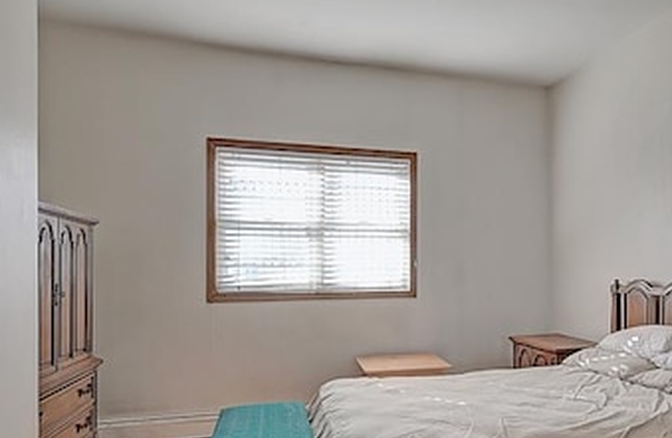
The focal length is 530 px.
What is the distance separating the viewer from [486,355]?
14.5 ft

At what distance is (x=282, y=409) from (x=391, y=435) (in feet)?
2.97

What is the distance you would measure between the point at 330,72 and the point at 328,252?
1444mm

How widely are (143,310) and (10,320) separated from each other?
6.39 ft

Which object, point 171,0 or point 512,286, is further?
point 512,286

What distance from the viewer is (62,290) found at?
9.92ft

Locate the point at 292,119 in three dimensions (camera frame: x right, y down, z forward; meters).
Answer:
(-0.30, -0.76, 4.29)

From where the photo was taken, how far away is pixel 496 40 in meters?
3.80

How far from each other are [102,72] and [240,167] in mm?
1116

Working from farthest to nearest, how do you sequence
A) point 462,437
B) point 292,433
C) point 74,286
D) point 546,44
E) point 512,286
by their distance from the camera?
point 512,286 → point 546,44 → point 74,286 → point 292,433 → point 462,437

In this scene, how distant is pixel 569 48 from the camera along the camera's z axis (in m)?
3.86

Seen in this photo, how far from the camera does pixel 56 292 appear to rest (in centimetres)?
294

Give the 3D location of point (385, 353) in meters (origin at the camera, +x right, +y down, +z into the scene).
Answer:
(0.43, 1.11, 4.29)

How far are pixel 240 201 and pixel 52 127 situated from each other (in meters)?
1.32

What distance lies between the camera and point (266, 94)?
14.0 feet

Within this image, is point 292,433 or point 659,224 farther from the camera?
point 659,224

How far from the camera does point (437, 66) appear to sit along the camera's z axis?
4.34 meters

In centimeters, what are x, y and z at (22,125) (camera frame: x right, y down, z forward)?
(-117, -35, 226)

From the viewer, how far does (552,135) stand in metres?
4.60

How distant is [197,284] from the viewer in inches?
162

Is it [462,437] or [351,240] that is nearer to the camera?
[462,437]

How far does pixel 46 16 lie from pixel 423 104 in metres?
2.73

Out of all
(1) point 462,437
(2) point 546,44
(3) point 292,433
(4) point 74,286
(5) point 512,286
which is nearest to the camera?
(1) point 462,437
